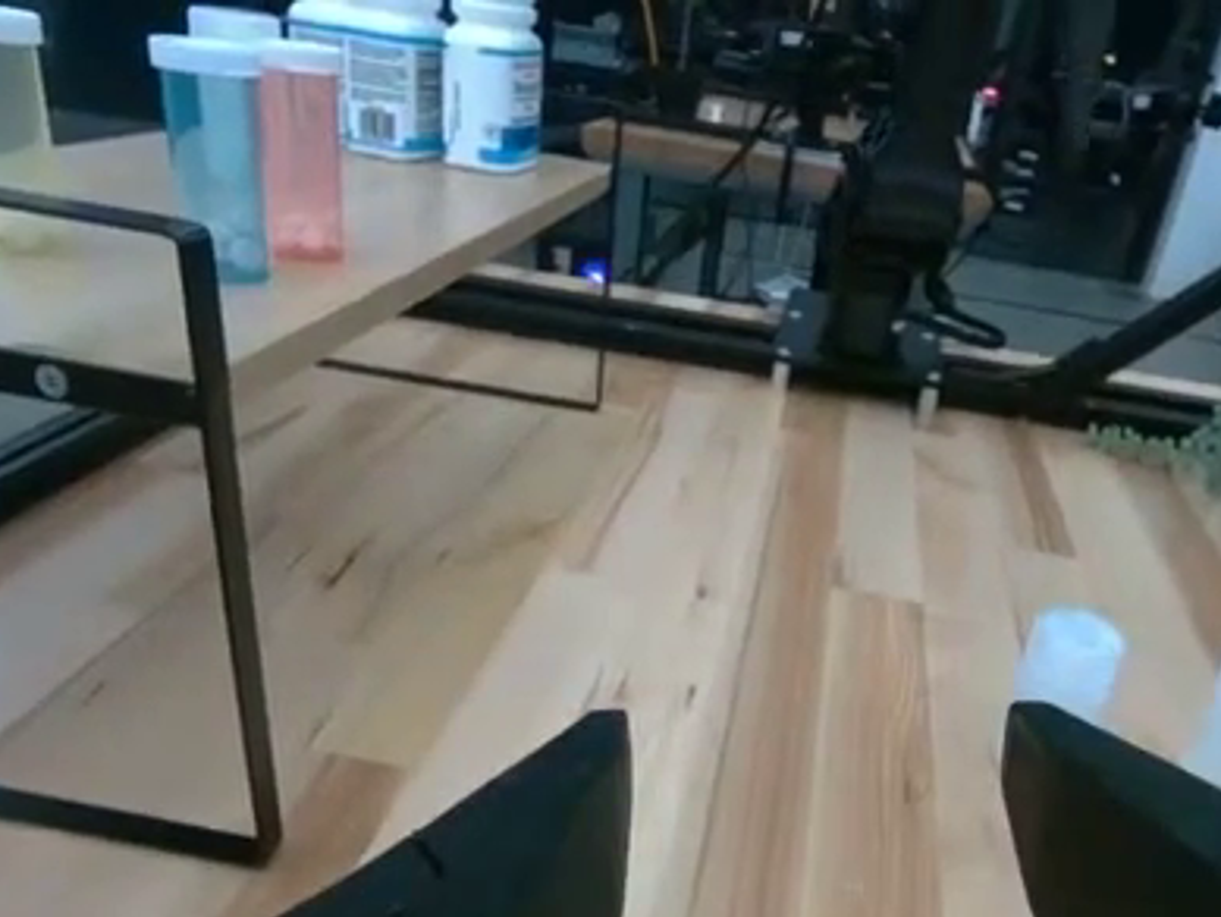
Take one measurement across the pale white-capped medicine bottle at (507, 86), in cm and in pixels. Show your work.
Actual span ≈ 4.5 cm
Opposite edges: (450, 86), (541, 86)
Span in pixels = 541 - 450 = 91 px
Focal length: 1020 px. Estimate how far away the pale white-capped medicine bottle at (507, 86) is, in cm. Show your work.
Depth = focal length × actual span / span in pixels = 1020 × 4.5 / 91 = 50.4 cm
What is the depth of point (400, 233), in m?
0.373
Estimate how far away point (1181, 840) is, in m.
0.073
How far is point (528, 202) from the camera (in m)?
0.454
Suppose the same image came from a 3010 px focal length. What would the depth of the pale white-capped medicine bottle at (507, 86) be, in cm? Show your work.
Depth = focal length × actual span / span in pixels = 3010 × 4.5 / 91 = 148.8 cm
